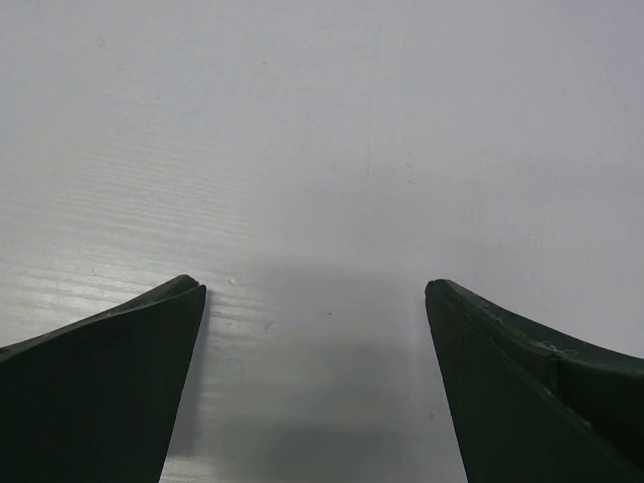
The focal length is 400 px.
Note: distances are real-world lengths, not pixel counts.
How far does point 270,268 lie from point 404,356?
0.067m

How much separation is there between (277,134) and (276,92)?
0.92 inches

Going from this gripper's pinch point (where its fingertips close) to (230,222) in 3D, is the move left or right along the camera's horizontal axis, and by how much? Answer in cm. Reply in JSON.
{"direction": "left", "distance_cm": 3.5}

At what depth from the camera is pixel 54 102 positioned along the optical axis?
17.3 centimetres

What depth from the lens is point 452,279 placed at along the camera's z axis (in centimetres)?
17.8

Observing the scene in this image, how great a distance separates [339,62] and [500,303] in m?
0.142

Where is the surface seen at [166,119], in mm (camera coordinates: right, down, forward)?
(-69, -54, 178)

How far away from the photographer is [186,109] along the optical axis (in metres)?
0.181

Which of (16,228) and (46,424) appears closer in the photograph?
(46,424)

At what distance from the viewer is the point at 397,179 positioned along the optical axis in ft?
0.617

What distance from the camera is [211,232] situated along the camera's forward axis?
0.547 ft

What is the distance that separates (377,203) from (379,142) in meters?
0.032

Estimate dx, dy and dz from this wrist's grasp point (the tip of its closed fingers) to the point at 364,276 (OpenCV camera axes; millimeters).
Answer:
(22, -2, 23)

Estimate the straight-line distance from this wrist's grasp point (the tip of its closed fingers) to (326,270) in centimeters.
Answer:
2.2

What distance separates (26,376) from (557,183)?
226 mm

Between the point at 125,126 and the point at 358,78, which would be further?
the point at 358,78

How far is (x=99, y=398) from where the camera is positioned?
0.081 metres

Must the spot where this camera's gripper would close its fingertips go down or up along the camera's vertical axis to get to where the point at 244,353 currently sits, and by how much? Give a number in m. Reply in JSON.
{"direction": "down", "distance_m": 0.027}

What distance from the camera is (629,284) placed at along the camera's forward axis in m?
0.192

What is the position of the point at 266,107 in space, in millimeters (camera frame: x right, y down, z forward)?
(-25, -63, 188)

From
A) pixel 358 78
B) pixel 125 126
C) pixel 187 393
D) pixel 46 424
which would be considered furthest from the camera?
pixel 358 78

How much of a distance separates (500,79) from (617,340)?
0.144 m

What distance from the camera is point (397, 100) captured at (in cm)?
20.1

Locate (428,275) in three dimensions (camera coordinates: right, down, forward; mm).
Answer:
(49, 16, 176)

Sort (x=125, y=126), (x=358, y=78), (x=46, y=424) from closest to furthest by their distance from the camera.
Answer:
1. (x=46, y=424)
2. (x=125, y=126)
3. (x=358, y=78)

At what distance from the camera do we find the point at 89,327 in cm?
9.1

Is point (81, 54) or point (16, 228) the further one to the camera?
point (81, 54)
